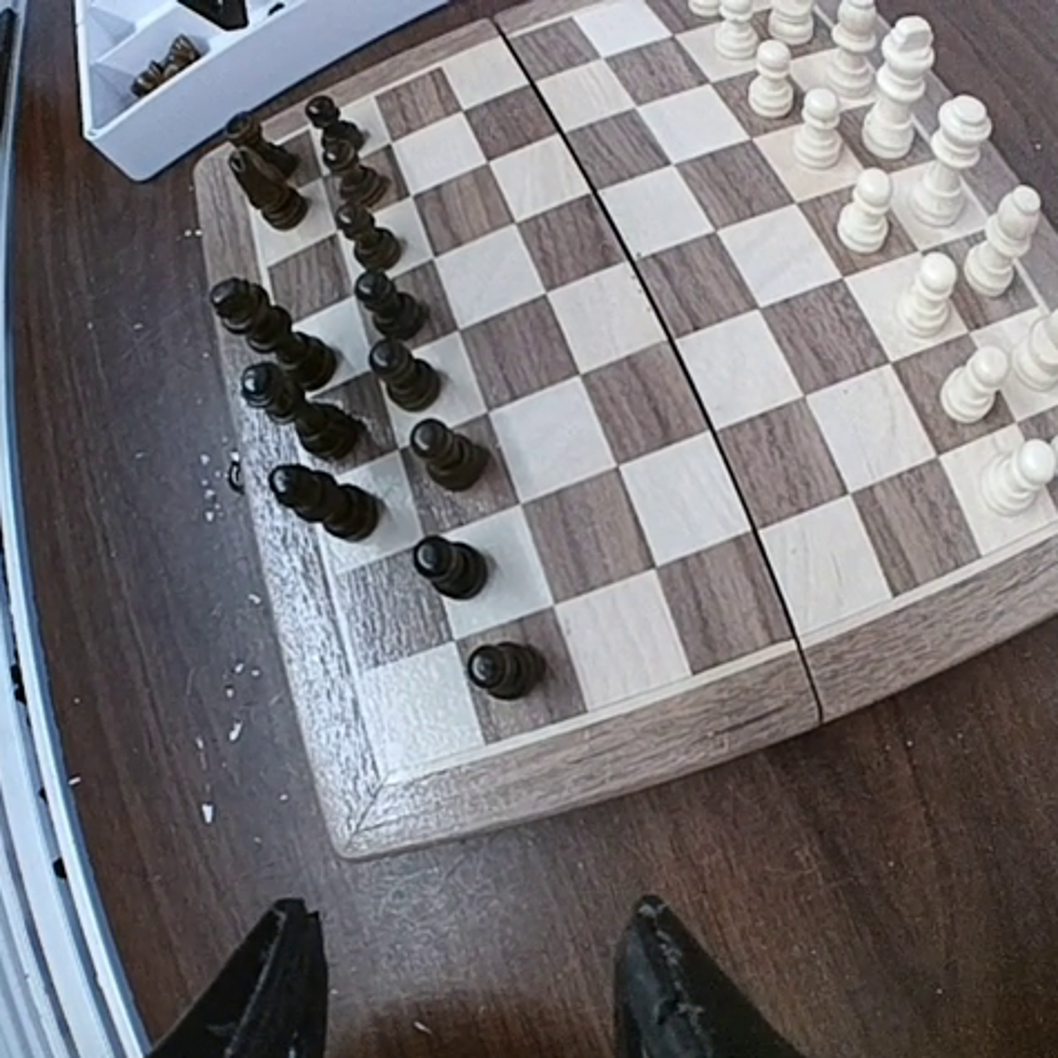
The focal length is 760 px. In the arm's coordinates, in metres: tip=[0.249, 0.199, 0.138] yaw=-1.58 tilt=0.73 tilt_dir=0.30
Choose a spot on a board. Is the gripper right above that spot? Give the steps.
Board: pixel (738, 535)
Going straight down, the gripper lands at: (581, 826)
Gap right in the image ~ 0.049 m
Gap up in the image ~ 0.077 m
Image right, in the arm's axes = (cos(yaw), sin(yaw)) = (cos(-1.58), sin(-1.58)) = (-0.009, -1.000)
Image up, in the arm's axes = (-sin(yaw), cos(yaw)) = (1.000, -0.009)
Move = gap right * image right + gap up * image up = 0.049 * (-0.009, -1.000) + 0.077 * (1.000, -0.009) = (0.077, -0.050) m
Goal = tip + move = (0.249, 0.199) + (0.077, -0.050) = (0.326, 0.149) m
Distance to move = sqrt(0.077**2 + (-0.050)**2) = 0.092 m
Lined up (within 0.02 m)? 0.092 >= 0.02, so no
